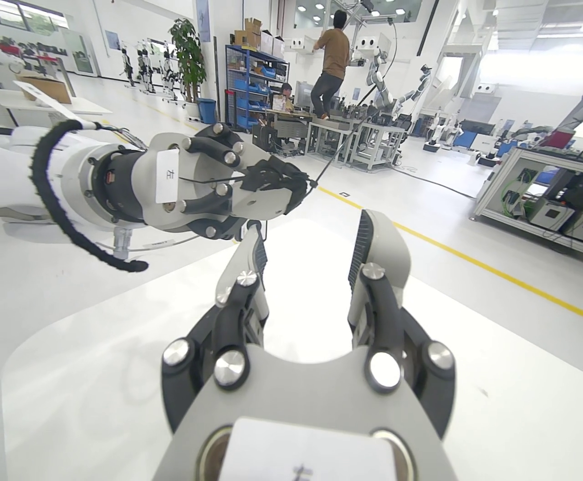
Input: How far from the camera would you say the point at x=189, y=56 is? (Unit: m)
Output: 4.202 meters
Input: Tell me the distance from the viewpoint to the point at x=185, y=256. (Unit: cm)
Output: 130.0 centimeters
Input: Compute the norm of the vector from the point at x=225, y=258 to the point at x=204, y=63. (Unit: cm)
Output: 555.3 centimeters
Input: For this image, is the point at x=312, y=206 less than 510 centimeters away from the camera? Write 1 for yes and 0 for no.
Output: 1
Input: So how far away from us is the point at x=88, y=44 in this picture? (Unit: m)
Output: 4.732 meters
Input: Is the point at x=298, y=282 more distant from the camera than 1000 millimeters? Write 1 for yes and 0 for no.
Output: 0
